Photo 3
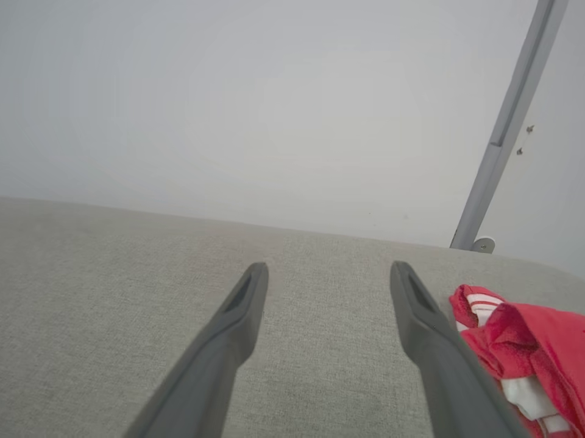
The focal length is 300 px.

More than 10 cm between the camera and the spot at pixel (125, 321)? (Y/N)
Y
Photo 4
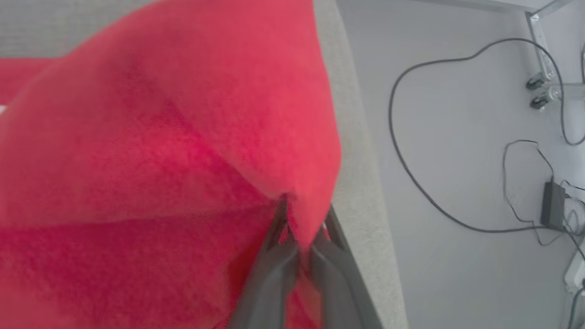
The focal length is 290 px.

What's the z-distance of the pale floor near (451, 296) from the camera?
Approximately 57.5 cm
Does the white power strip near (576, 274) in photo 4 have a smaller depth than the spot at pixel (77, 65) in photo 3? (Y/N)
N
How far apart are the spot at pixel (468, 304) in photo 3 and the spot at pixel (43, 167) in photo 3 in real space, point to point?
Approximately 75.1 cm
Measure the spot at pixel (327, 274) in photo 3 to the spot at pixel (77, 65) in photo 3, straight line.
Approximately 51.7 cm
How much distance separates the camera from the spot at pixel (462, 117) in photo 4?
Approximately 63.0 cm
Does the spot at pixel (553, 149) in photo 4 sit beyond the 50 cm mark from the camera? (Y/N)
Y
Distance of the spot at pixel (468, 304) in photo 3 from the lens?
Approximately 24.8 cm
